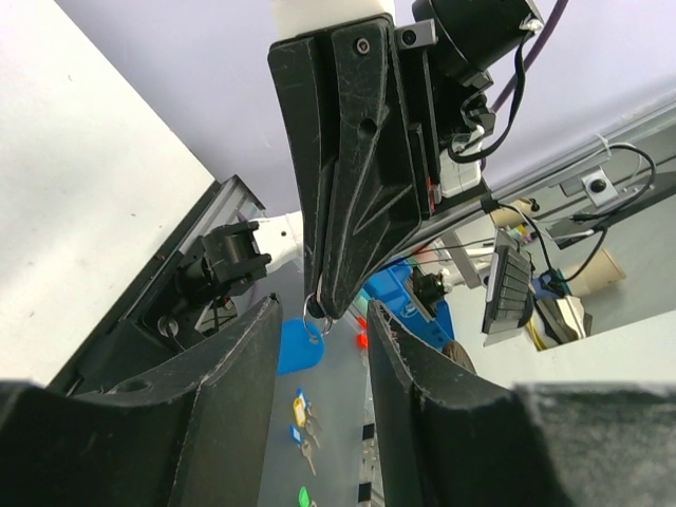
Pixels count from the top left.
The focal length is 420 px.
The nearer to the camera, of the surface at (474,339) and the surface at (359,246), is the surface at (359,246).
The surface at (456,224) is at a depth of 768 mm.
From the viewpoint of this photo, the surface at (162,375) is 79 mm away.
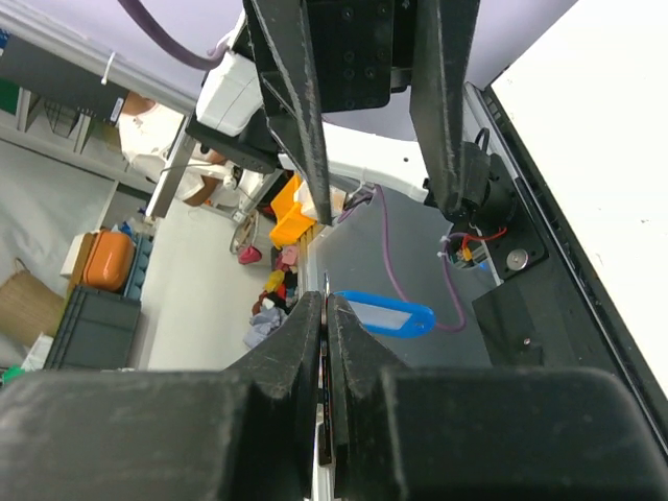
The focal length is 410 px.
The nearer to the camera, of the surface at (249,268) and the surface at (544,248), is the surface at (544,248).
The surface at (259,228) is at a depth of 2620 mm.
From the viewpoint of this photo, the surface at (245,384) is 37 mm away.
